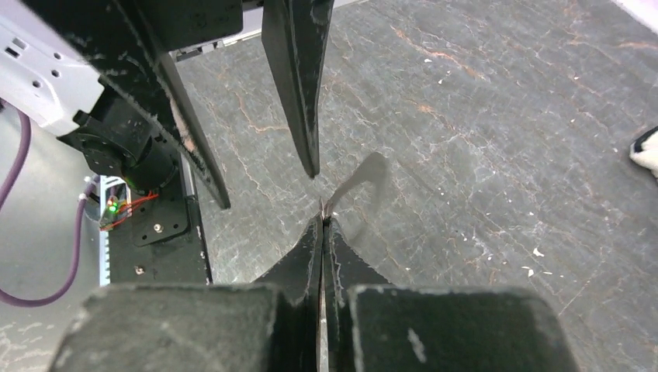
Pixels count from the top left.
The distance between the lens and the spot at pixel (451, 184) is 16 inches.
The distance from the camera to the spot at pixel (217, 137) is 19 inches.
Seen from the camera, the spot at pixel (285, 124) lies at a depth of 19 inches.
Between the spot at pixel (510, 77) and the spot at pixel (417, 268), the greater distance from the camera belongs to the spot at pixel (510, 77).
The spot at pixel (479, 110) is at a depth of 18 inches.
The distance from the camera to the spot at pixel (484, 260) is 14 inches.
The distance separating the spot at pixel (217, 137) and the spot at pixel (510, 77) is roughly 17 inches.
